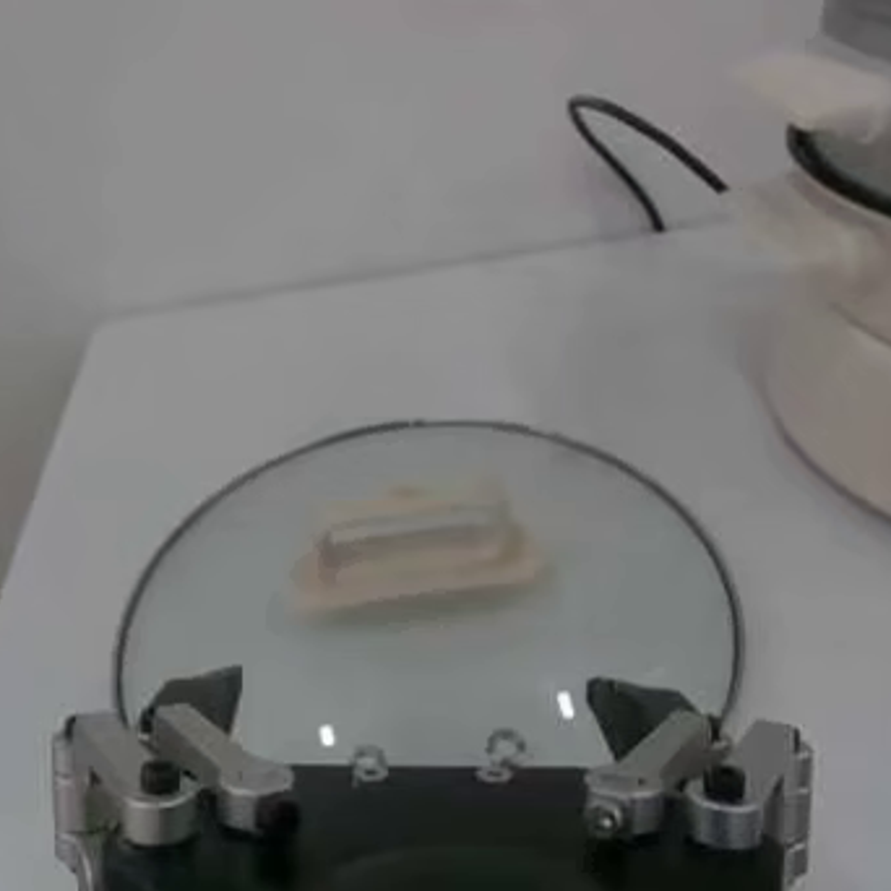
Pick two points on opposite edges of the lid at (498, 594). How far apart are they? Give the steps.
True size: about 28.6 cm
Opposite edges: (134, 594), (733, 594)
Size in the image = 733 - 134 = 599 px
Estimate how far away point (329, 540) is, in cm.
37.3
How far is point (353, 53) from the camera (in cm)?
58.0
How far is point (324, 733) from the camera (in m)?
0.357
